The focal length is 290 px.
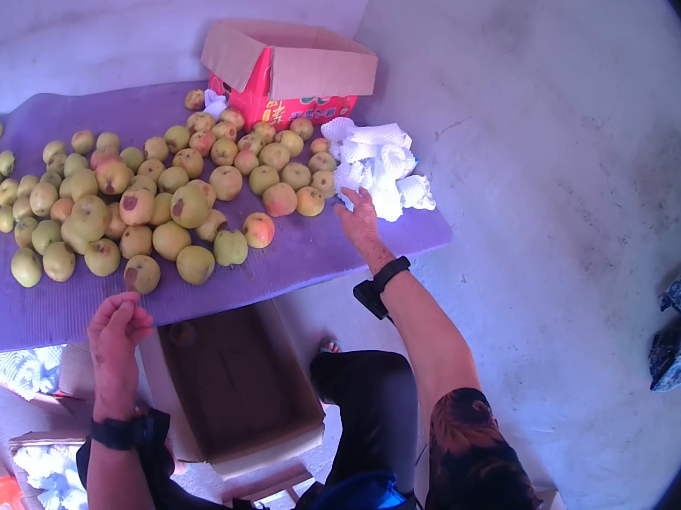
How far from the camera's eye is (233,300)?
43.6 cm

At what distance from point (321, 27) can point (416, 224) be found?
0.750 metres

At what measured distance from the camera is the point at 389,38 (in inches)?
29.40

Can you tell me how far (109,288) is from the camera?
0.352m

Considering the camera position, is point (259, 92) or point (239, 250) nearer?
point (239, 250)

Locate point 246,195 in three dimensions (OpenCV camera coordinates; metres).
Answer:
(-0.189, -0.122, 0.553)

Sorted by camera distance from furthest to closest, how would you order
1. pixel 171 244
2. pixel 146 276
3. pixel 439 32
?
pixel 439 32, pixel 171 244, pixel 146 276

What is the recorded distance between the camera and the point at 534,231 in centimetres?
57.8

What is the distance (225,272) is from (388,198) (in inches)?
15.79

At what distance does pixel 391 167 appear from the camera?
590 millimetres

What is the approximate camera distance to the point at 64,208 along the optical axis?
0.323 m

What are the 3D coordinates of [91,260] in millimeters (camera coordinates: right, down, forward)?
(-385, 13, 323)

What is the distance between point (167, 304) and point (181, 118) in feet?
1.734

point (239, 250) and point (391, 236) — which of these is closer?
point (239, 250)

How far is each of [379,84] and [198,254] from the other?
841mm

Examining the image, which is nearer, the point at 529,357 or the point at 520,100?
the point at 520,100

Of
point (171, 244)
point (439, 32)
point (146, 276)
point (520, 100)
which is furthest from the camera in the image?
point (439, 32)

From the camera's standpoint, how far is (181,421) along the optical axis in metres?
0.437

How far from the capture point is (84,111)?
49.3 cm

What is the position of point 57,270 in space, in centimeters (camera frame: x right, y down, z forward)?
(-44.3, 3.2, 28.8)

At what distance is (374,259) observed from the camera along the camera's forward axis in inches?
17.56

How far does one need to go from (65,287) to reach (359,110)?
102.7 cm

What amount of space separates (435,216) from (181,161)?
65.3 cm
